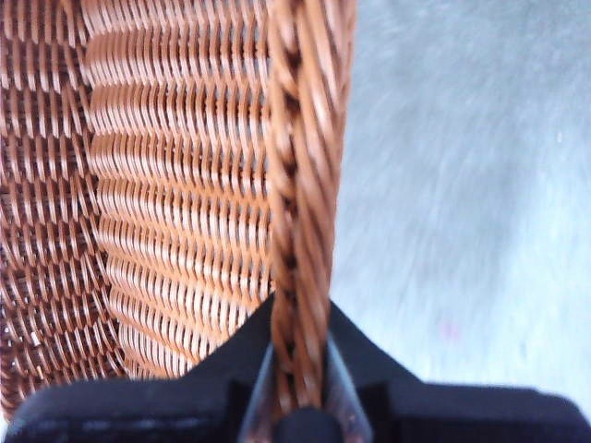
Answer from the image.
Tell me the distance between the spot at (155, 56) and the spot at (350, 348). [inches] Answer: approx. 6.7 in
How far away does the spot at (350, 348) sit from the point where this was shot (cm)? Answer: approx. 9.3 cm
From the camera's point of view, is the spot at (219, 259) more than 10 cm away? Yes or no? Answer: yes
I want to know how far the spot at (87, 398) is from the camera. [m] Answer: approx. 0.060 m
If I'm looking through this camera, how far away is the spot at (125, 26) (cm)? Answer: approx. 20.9 cm
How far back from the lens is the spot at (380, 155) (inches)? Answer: approx. 9.3 in
